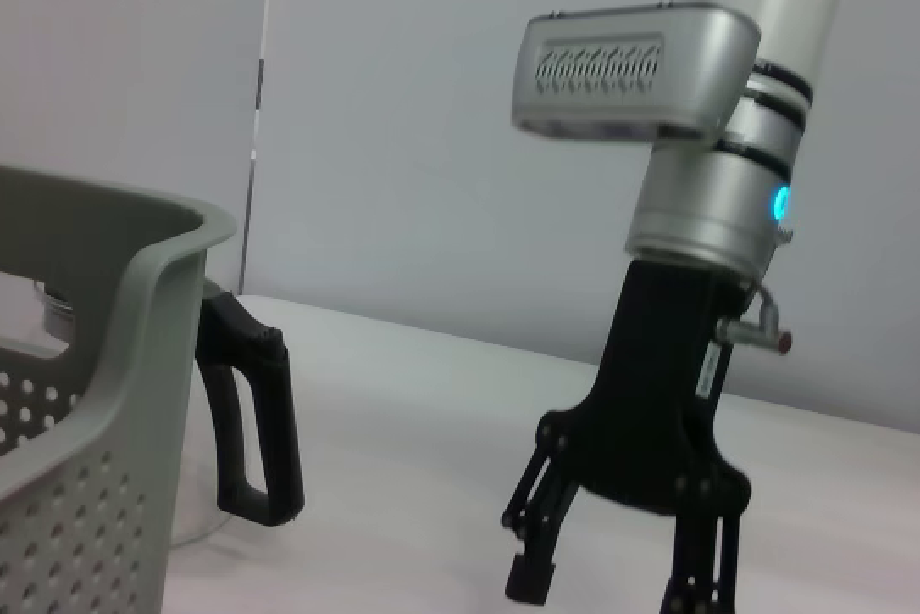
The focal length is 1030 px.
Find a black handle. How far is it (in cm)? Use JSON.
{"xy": [239, 343], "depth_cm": 46.9}
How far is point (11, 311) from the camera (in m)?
0.614
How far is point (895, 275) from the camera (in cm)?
79.5
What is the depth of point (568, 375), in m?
0.802
